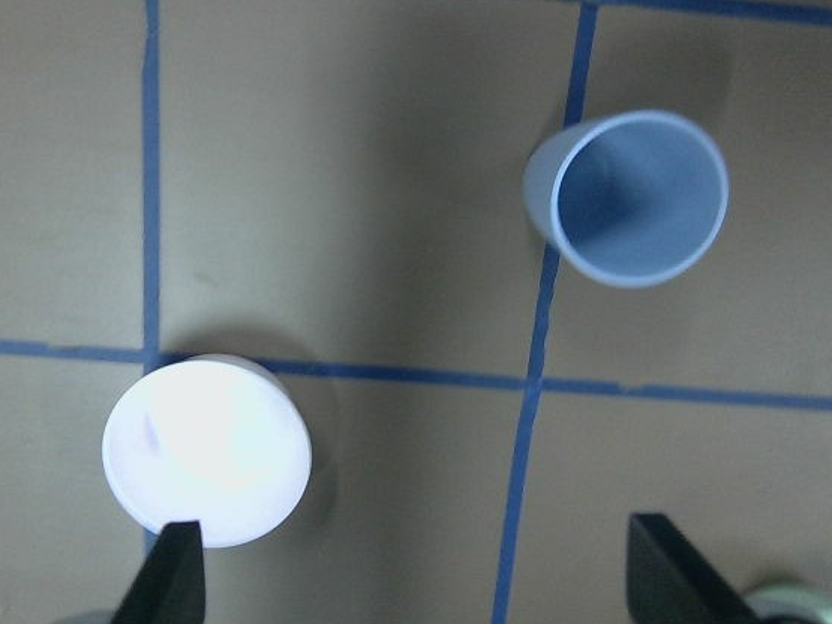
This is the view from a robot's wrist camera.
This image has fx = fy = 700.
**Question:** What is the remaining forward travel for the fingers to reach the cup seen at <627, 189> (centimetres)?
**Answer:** The gripper's remaining advance to be level with the cup seen at <627, 189> is 23.4 cm.

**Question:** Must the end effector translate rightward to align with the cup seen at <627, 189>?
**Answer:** yes

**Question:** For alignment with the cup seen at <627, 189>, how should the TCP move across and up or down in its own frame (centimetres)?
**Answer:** To line the gripper up with the cup seen at <627, 189> in its own frame, it should move 13.5 cm to the right and 8.2 cm up.

